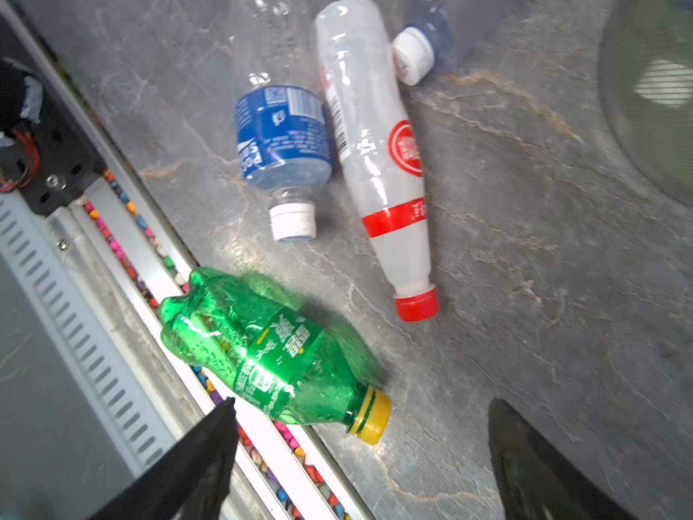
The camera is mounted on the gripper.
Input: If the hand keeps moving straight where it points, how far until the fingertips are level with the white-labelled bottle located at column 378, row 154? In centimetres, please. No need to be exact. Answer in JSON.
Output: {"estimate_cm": 13}
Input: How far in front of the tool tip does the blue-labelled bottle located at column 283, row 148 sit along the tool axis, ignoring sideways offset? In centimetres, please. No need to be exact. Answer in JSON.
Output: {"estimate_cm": 13}
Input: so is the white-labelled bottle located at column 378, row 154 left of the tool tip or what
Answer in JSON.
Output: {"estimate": false}
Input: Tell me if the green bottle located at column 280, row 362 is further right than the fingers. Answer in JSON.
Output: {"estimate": false}
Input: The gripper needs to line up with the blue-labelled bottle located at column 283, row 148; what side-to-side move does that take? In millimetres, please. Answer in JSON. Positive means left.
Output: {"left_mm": 47}
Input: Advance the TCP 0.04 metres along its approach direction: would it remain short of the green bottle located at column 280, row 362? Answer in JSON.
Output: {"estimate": true}
